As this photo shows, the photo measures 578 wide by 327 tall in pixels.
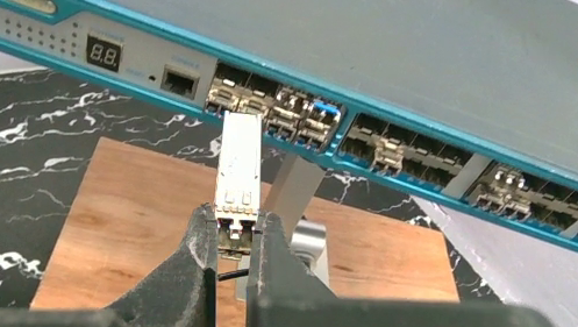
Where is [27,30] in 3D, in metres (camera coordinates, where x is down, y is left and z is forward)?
(-0.060, 0.118, 0.221)

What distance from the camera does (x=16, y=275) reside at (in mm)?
424

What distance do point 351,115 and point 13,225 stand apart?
37.2 centimetres

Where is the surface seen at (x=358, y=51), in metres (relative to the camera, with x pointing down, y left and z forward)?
(-0.055, -0.034, 0.249)

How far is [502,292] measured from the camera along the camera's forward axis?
639mm

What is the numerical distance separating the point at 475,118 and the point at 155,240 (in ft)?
1.121

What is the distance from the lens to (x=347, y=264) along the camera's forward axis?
561 mm

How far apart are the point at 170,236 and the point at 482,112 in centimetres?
34.0

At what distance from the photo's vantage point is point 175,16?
0.706ft

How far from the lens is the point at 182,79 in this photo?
0.748 feet

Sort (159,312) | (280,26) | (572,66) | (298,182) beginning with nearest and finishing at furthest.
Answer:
(159,312) → (280,26) → (572,66) → (298,182)

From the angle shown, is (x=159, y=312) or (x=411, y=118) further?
(x=411, y=118)

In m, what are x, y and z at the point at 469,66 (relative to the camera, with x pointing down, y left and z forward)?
(-0.053, -0.099, 0.281)

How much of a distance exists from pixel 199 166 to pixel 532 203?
39.1 cm

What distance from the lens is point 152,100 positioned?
23.4cm

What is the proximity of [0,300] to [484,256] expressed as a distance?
1.814 feet

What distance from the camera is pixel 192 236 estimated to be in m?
0.112

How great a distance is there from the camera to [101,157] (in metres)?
0.533

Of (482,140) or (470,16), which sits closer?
(482,140)

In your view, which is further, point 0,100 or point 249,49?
point 0,100

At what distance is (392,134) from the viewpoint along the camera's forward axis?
0.236 m

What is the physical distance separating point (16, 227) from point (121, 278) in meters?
0.110

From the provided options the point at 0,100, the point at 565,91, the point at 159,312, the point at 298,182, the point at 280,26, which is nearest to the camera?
the point at 159,312
